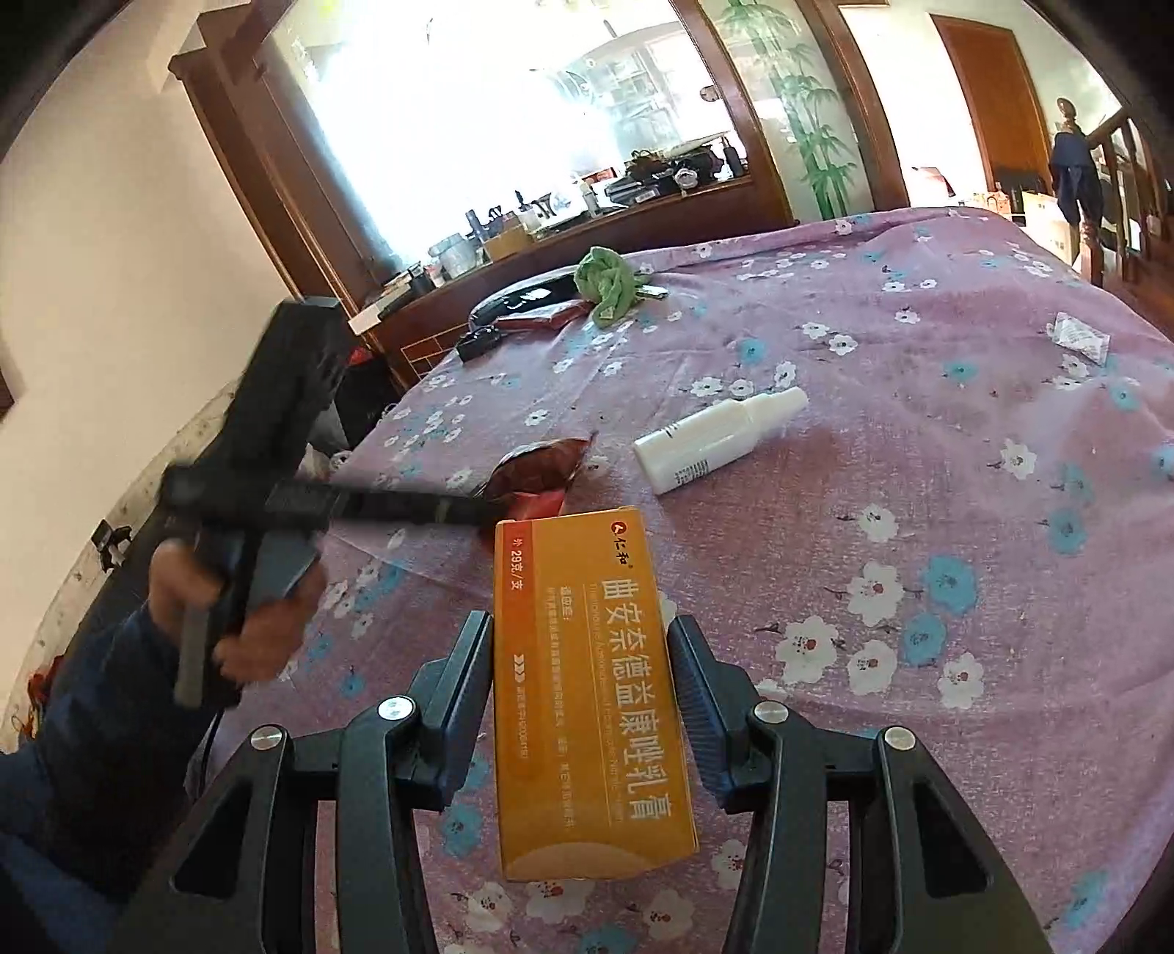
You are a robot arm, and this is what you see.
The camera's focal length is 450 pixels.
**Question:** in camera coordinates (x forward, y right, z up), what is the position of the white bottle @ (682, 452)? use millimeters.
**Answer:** (213, 50, 26)

